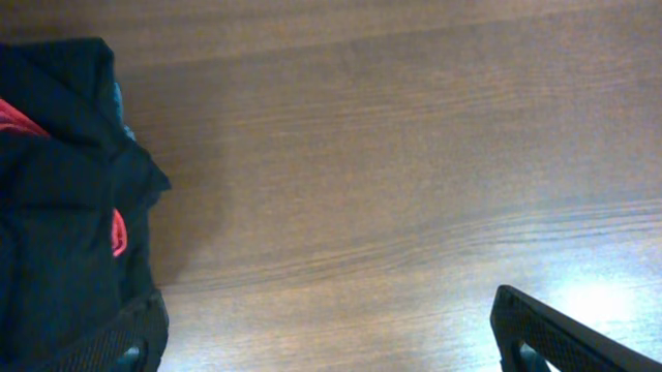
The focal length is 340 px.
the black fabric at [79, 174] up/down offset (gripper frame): down by 33 millimetres
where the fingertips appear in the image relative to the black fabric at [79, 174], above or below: below
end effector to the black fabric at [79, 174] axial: 165 millimetres
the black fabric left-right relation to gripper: left
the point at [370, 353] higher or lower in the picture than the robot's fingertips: lower
